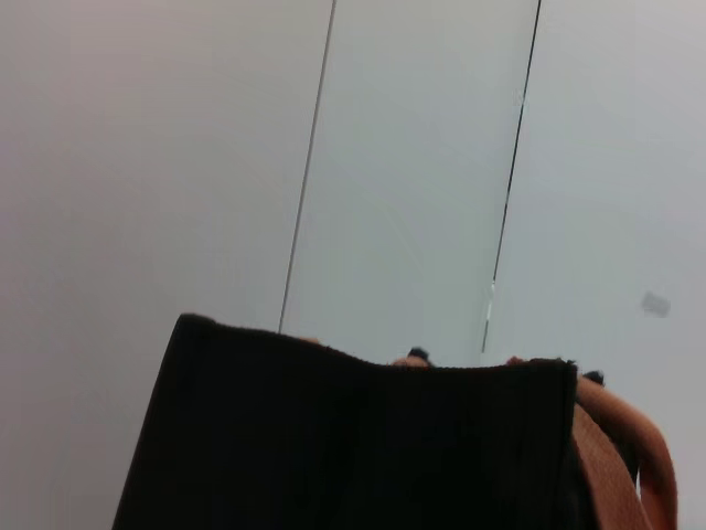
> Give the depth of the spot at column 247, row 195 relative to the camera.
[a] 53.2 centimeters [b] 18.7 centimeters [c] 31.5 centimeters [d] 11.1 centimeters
a
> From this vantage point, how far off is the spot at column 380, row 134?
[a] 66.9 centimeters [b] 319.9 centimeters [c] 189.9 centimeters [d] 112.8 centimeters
a
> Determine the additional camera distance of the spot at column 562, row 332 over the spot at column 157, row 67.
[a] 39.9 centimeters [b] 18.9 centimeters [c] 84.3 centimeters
a
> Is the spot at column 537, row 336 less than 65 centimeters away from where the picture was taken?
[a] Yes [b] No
b
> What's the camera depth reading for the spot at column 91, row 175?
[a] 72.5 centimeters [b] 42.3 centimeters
b
